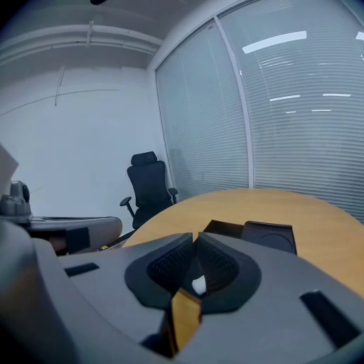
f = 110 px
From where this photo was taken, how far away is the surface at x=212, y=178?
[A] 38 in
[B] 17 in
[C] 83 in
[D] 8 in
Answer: [A] 38 in
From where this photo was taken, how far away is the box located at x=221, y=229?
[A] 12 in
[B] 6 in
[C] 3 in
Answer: [A] 12 in
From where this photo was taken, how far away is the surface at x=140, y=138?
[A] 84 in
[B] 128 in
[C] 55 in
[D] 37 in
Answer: [C] 55 in
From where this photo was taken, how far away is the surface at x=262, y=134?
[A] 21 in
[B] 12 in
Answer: [A] 21 in
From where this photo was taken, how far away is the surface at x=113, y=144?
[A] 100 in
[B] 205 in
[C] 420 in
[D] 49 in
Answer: [D] 49 in
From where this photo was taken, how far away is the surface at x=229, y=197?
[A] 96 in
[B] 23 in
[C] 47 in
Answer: [B] 23 in
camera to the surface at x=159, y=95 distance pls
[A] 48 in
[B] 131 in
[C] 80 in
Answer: [A] 48 in
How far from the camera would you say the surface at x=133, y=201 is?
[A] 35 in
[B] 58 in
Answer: [B] 58 in
